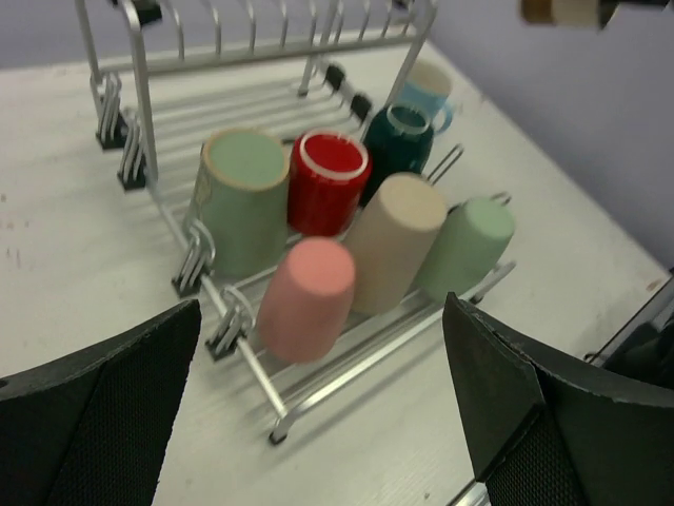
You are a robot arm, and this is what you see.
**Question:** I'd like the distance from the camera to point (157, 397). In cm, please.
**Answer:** 11.3

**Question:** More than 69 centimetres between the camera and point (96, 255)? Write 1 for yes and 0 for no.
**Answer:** 0

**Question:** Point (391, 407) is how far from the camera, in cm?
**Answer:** 42.4

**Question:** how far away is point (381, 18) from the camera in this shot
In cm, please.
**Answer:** 88.2

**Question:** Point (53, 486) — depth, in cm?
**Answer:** 7.5

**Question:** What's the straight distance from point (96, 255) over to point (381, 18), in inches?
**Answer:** 30.2

